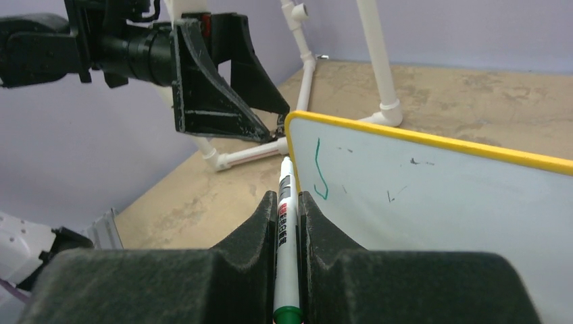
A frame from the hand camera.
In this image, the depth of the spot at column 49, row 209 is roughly 0.645 meters.
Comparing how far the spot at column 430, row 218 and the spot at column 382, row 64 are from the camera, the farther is the spot at column 382, row 64.
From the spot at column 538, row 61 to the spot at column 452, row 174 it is 0.512 meters.
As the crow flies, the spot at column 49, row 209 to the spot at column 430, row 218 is 0.778 meters.
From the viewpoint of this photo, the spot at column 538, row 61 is 0.507 meters away.
